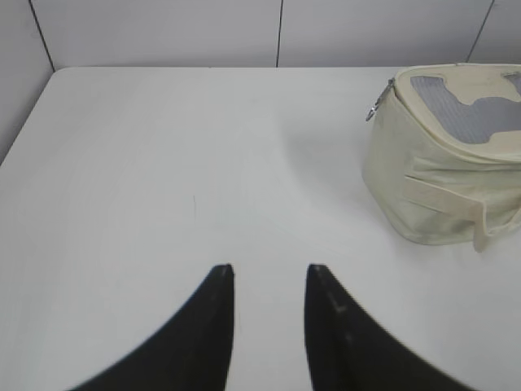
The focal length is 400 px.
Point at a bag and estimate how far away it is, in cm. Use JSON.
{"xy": [440, 179], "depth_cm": 35.8}
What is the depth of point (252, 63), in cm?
67.5
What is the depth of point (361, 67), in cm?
70.6
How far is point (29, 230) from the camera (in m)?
0.403
